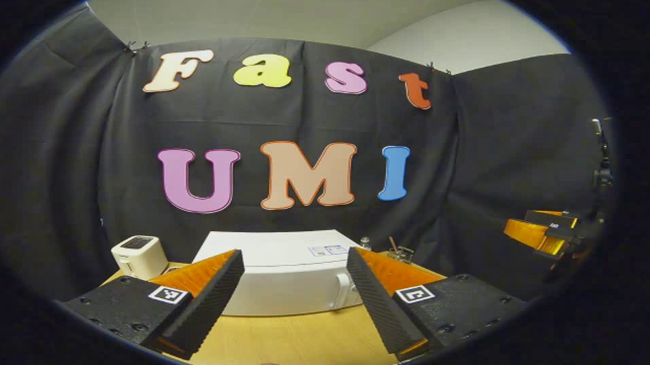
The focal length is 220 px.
- How far is the spot at pixel (131, 168) from where the picture was taken? Give it in mm. Answer in a sentence.
- Measured from the camera, the spot at pixel (131, 168) is 550 millimeters away.
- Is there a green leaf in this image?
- nope
- Give a pixel on the closed white microwave, and its distance along the optical axis in mm. If it isn't there, say NOT_FOUND.
- (284, 280), 406 millimeters
